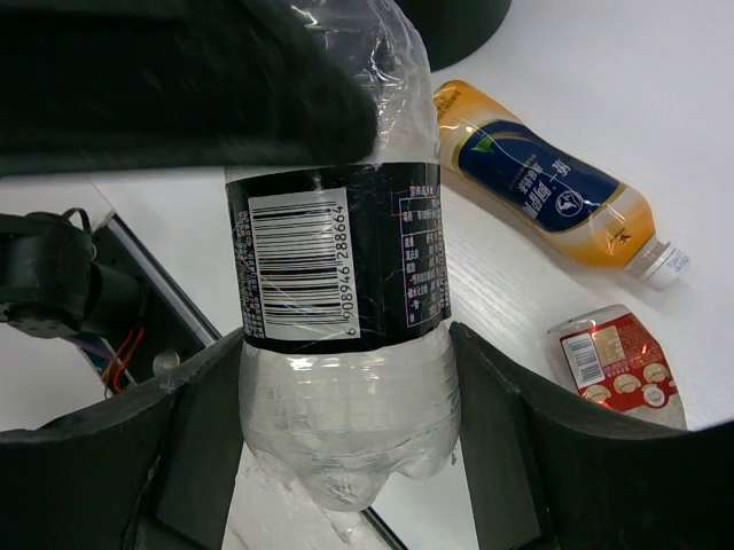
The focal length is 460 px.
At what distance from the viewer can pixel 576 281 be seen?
0.34m

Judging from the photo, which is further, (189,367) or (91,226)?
(91,226)

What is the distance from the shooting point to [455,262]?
0.37 m

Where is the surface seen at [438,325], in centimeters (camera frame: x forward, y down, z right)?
(12.3, 1.3, 1.9)

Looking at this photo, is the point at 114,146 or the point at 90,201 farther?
the point at 90,201

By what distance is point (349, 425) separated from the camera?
11.0cm

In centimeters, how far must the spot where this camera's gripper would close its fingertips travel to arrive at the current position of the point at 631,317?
21.6

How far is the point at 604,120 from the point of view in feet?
1.22

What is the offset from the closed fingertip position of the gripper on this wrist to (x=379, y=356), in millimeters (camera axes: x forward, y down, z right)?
(-38, 0, 8)

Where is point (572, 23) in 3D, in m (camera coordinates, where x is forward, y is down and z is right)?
(0.403, -0.230, 0.183)

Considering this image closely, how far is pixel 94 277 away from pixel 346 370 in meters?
0.35

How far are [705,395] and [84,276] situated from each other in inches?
17.95

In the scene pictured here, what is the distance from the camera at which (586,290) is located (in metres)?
0.34

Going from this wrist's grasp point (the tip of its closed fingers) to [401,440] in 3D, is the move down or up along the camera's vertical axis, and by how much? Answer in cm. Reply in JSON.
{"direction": "down", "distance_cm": 2.1}

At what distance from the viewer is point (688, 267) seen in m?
0.32

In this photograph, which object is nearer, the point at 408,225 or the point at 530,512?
the point at 530,512

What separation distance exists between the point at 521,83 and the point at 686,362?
0.863 feet

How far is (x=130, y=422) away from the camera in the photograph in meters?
0.08

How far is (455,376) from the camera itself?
0.422ft

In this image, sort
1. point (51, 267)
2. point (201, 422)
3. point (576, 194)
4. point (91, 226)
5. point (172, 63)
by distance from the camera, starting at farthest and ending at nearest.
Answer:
1. point (91, 226)
2. point (51, 267)
3. point (576, 194)
4. point (201, 422)
5. point (172, 63)

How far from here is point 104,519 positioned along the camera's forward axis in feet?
0.22

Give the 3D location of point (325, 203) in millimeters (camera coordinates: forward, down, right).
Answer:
(104, -17, -10)

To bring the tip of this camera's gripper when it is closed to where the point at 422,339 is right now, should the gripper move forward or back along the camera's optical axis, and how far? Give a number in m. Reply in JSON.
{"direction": "back", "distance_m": 0.032}

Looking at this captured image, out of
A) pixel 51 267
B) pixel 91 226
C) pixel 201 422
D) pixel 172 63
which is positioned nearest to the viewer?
pixel 172 63

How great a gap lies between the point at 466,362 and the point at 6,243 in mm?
337

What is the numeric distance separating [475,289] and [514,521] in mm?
287

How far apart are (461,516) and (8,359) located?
48.9cm
